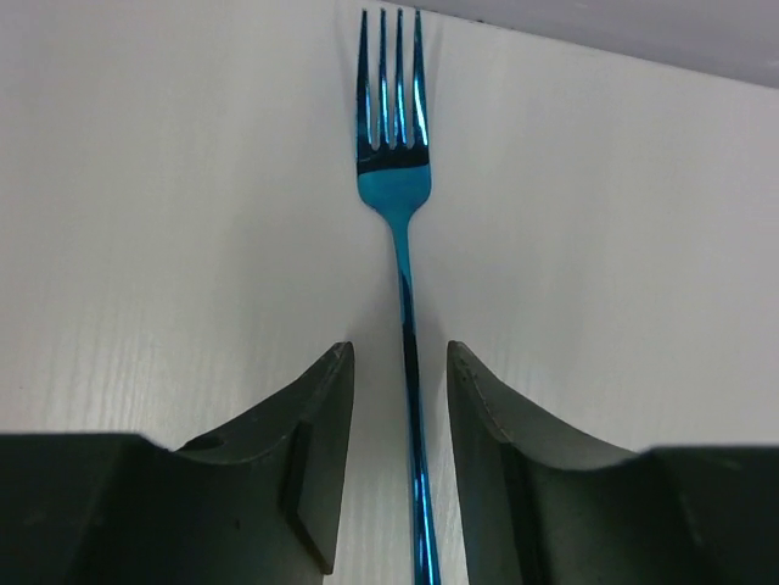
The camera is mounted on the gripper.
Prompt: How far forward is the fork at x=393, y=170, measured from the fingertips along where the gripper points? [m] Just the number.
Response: 0.046

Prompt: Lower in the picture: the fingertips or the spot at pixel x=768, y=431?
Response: the spot at pixel x=768, y=431

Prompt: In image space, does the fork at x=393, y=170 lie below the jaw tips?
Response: no

